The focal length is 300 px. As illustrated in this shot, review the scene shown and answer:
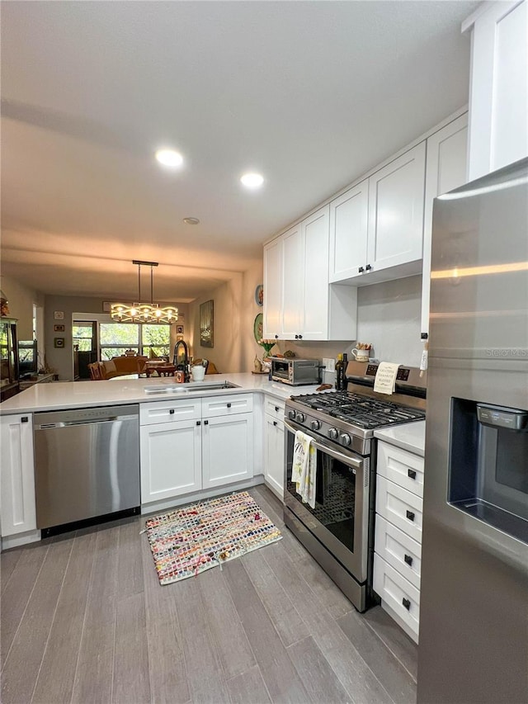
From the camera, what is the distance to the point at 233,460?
263 cm

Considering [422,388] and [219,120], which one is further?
[422,388]

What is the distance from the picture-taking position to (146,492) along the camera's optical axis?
2.30 metres

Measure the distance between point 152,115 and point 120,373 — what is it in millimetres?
5940

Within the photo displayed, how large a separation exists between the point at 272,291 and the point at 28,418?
2349 mm

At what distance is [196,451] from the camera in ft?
8.13

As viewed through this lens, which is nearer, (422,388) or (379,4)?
(379,4)

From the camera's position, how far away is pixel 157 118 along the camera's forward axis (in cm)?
149

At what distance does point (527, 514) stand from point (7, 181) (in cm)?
321

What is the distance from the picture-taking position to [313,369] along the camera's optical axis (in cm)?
286

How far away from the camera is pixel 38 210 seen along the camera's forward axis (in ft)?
8.41

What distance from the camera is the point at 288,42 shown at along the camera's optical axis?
109cm

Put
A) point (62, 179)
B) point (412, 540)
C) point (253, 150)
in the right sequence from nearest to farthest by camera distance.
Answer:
point (412, 540), point (253, 150), point (62, 179)

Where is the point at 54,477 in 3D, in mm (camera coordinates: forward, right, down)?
(2029, -1432, 855)

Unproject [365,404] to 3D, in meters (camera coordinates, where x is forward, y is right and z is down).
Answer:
(1.96, 0.67, 0.35)

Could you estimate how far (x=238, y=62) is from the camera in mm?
1175

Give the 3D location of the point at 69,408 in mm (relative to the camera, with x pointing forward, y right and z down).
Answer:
(2045, -1335, 386)

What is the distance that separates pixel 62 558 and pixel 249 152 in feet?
9.06

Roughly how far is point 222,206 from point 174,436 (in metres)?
1.94

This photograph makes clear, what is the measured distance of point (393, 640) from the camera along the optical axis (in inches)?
54.1

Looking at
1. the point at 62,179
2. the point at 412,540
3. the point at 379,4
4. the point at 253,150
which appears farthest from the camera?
the point at 62,179

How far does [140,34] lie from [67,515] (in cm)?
266

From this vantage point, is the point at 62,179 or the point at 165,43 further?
the point at 62,179
